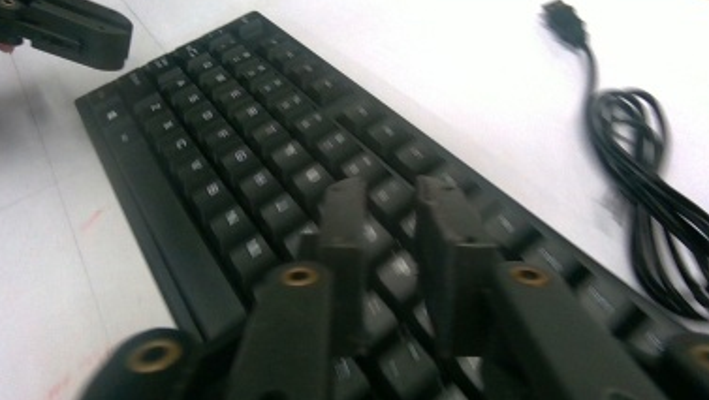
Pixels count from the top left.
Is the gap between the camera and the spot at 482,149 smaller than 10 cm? No
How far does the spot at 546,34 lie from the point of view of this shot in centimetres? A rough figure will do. 25
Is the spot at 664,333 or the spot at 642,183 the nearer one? spot at 664,333
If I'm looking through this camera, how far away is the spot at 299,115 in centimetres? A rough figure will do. 20
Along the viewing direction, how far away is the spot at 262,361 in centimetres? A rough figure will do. 5
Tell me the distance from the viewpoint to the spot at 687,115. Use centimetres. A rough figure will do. 20
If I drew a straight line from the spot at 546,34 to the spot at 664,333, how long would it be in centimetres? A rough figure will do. 21
